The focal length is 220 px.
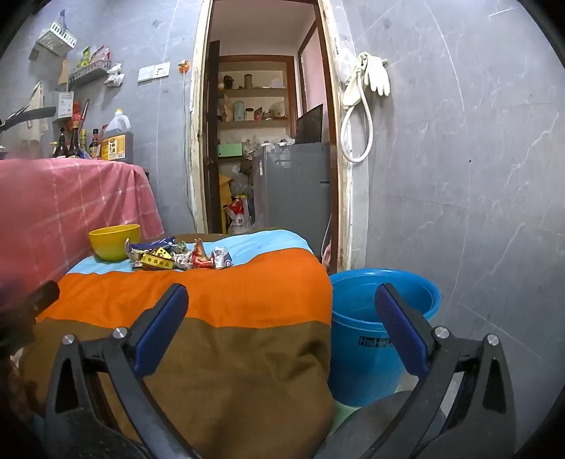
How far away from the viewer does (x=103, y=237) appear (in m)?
0.341

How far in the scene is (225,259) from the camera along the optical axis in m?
0.346

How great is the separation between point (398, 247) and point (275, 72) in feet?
7.332

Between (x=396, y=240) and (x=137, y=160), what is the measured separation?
1217 millimetres

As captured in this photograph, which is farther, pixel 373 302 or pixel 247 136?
pixel 247 136

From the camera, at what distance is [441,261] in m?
0.580

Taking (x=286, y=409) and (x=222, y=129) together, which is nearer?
(x=286, y=409)

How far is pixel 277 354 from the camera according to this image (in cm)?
18.7

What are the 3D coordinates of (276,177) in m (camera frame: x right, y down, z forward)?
(-0.015, -0.293, 1.320)

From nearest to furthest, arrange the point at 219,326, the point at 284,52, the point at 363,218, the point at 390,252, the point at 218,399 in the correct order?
1. the point at 218,399
2. the point at 219,326
3. the point at 390,252
4. the point at 363,218
5. the point at 284,52

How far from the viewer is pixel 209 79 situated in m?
1.508

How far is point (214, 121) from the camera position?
1.653m

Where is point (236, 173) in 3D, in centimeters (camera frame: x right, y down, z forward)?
(-38.1, -45.9, 187.8)

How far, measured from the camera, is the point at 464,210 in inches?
18.72

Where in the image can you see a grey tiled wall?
(477, 159)

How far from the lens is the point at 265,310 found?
0.765 ft

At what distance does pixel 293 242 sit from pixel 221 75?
236.7 cm

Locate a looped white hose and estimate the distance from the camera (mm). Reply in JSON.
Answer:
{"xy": [357, 134], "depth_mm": 968}

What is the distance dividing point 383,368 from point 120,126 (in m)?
1.091
